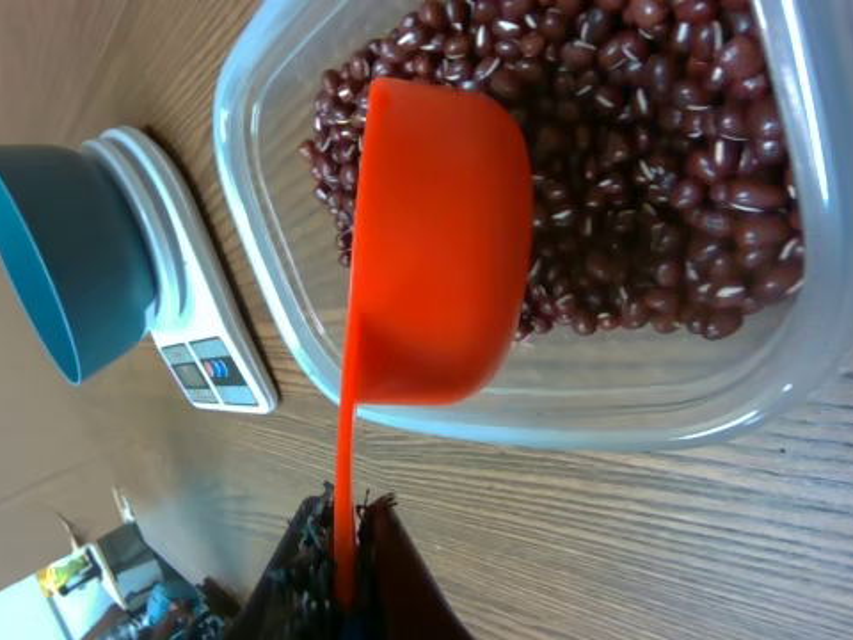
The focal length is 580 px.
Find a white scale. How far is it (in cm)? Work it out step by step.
Position in the image: (201, 338)
Opposite edges: (113, 128), (233, 409)
Span in pixels = sqrt((233 - 113)^2 + (409 - 128)^2) = 306 px
True span ≈ 21.3 cm
Distance from the camera = focal length * true span / span in pixels = 580 * 21.3 / 306 = 40.4 cm
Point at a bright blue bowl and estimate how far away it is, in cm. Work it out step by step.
Position in the image: (64, 228)
Opposite edges: (24, 146), (122, 354)
Span in pixels = sqrt((122 - 24)^2 + (354 - 146)^2) = 230 px
True span ≈ 13.9 cm
Distance from the camera = focal length * true span / span in pixels = 580 * 13.9 / 230 = 35.1 cm
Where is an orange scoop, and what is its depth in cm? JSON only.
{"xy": [443, 219], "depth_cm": 9.9}
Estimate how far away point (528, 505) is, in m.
0.25
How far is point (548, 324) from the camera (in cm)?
16.1
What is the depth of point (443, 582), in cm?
32.4
